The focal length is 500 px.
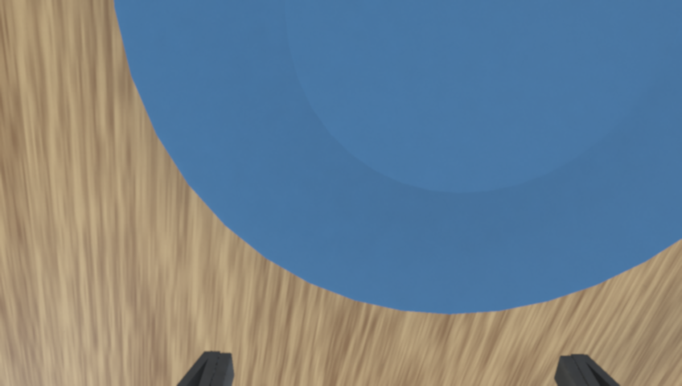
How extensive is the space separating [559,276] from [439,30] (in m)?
0.12

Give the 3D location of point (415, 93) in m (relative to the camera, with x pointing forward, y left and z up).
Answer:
(0.188, -0.028, 0.037)

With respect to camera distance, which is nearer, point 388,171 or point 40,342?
point 388,171

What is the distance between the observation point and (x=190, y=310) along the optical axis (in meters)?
0.24

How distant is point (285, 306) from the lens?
23.8 cm

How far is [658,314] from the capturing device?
24.8cm

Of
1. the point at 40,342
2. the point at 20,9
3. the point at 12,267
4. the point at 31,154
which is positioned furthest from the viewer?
the point at 40,342

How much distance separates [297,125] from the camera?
0.621ft

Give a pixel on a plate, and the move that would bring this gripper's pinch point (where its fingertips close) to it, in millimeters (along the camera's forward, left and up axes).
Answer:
(425,137), offset (102, -23, 54)

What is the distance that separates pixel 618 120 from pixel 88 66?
0.20 m

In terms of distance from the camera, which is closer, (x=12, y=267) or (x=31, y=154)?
(x=31, y=154)

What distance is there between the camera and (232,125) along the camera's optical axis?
0.18 meters

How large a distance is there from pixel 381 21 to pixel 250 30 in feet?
0.15

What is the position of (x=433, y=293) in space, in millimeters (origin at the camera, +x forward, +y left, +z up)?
(216, -40, -43)

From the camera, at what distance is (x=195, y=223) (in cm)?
21.5

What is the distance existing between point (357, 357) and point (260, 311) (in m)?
0.06

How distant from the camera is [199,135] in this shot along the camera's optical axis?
0.18 metres

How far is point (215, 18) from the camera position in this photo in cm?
16.6
